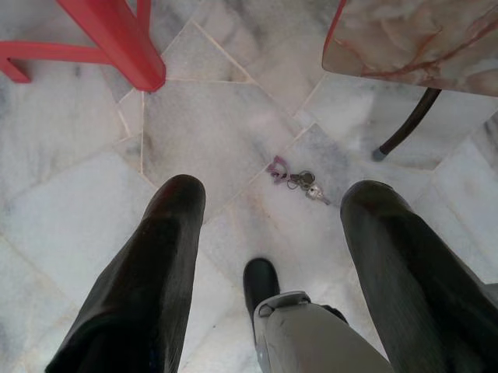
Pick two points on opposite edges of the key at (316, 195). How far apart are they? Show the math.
True size ~ 5.1 cm
Endpoints: (309, 188), (326, 205)
Apparent size = sqrt((326 - 309)**2 + (205 - 188)**2) = 24 px
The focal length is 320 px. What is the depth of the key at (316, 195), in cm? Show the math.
Depth = focal length * true size / apparent size = 320 * 5.1 / 24 = 68.0 cm
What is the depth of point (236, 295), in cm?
65.1
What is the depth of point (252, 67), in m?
0.696
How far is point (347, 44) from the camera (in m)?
0.372
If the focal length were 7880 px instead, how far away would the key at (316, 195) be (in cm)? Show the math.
Depth = focal length * true size / apparent size = 7880 * 5.1 / 24 = 1674.5 cm
